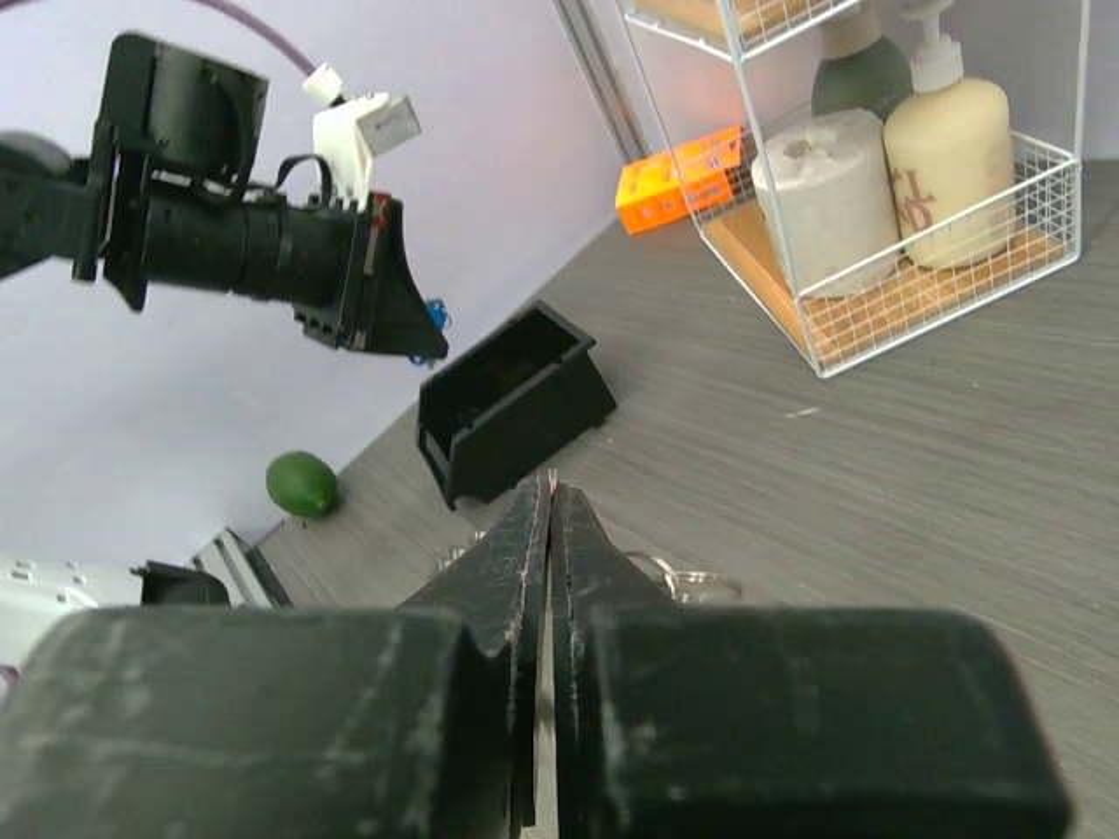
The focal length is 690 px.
Which is the shorter object by length in real life, the black bin at 527,392 or the green lime?
A. the green lime
B. the black bin
-> A. the green lime
Which way along the image's horizontal axis does the black bin at 527,392 need to go to meet the green lime? Pick left or right.
A. right
B. left
-> B. left
